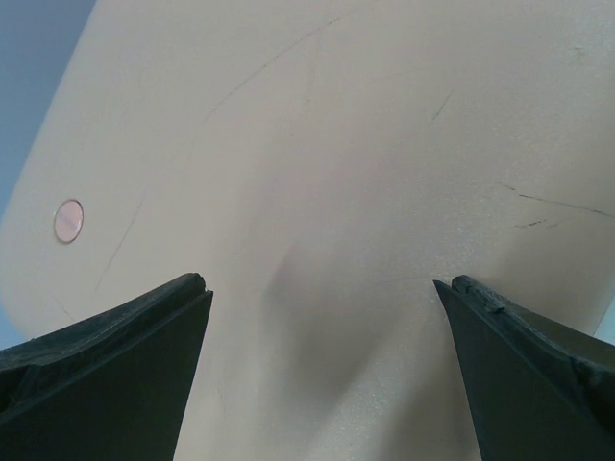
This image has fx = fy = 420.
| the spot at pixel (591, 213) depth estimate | 14.2cm |
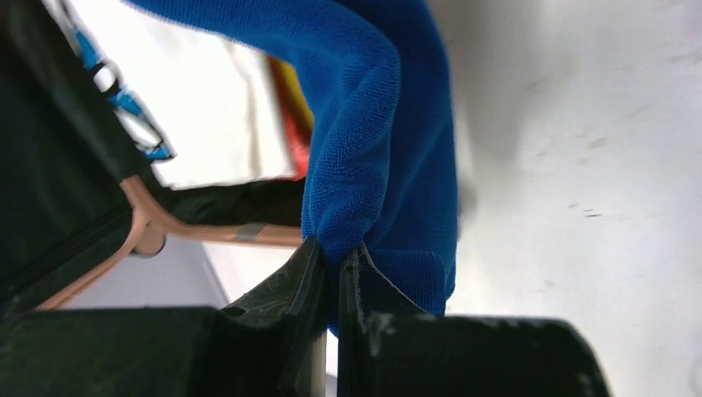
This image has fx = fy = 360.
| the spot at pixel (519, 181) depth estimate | 30.4cm |
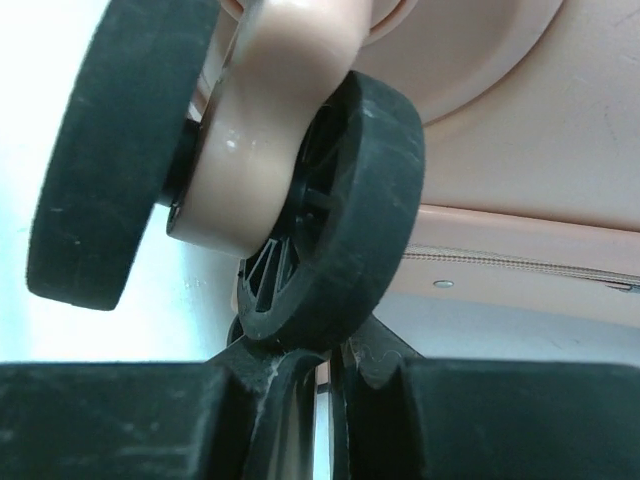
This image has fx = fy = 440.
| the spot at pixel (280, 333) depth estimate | 8.4cm |
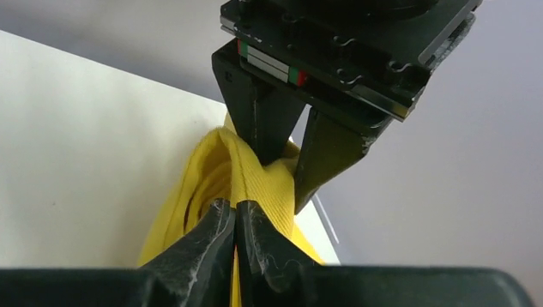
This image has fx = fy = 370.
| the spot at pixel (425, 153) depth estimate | 49.4cm |
